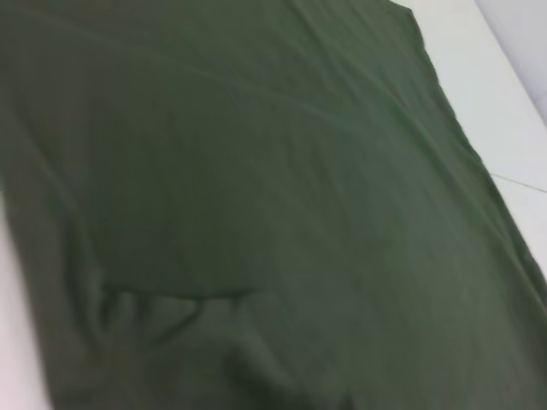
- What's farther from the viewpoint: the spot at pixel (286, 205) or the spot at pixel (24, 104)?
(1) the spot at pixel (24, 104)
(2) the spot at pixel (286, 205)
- (2)
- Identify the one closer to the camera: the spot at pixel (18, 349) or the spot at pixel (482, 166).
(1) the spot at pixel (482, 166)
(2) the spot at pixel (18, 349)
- (2)
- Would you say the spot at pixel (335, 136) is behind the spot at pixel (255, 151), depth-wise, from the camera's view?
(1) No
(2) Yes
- (2)
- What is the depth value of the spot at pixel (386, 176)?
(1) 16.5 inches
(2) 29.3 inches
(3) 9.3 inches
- (1)
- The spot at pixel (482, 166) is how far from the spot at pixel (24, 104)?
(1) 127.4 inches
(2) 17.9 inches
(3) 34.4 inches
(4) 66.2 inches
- (2)
